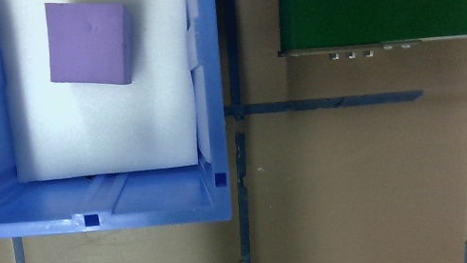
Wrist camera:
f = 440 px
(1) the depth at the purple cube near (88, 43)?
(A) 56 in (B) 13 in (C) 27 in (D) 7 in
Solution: (B) 13 in
